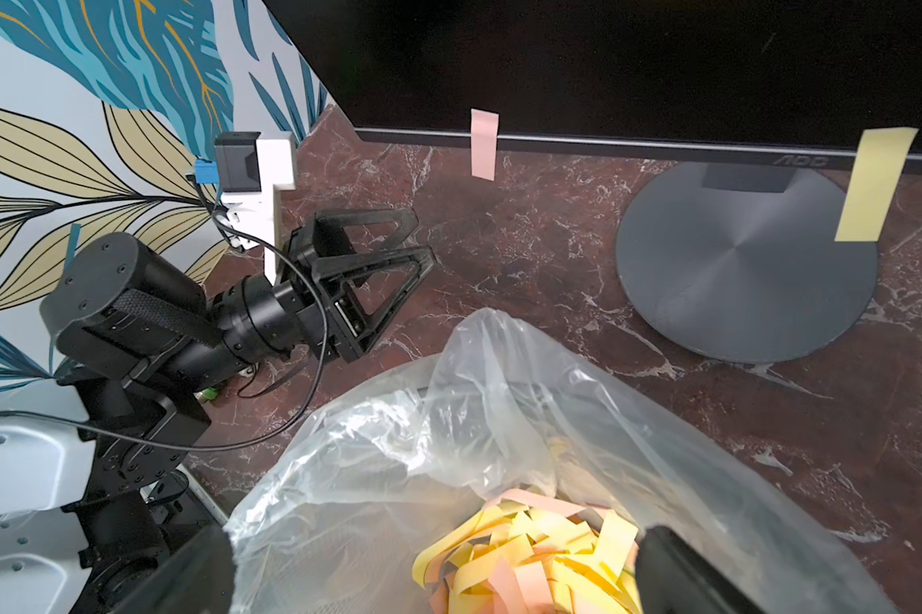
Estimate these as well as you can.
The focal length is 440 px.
Query: Is the pink sticky note near x=480, y=118 less than 100 millimeters away from the gripper tips or not?
Result: no
